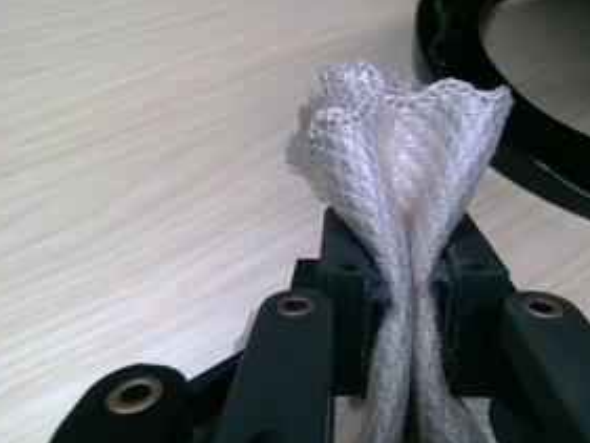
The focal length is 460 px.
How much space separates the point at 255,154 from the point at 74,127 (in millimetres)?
104

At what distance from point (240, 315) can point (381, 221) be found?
0.114 m

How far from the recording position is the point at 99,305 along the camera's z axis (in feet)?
0.642

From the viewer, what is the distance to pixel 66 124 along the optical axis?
0.864ft

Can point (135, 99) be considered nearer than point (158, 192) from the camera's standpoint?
No

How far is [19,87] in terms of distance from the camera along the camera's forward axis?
0.943ft

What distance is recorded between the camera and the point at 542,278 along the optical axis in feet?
0.579

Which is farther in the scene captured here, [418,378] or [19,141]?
[19,141]

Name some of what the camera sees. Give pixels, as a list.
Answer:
- bunched white mesh cloth (399, 162)

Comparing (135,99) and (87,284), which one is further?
(135,99)

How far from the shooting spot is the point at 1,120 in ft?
0.890

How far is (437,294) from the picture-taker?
8.3 cm

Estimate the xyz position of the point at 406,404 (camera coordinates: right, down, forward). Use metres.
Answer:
(0.020, 0.032, 0.078)

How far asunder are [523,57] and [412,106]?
21.5 cm

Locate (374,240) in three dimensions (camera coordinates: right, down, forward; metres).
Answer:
(0.015, 0.004, 0.084)

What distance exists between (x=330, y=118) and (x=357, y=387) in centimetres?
4.9

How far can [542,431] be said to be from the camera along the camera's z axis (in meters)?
0.060

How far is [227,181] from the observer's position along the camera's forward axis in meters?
0.226
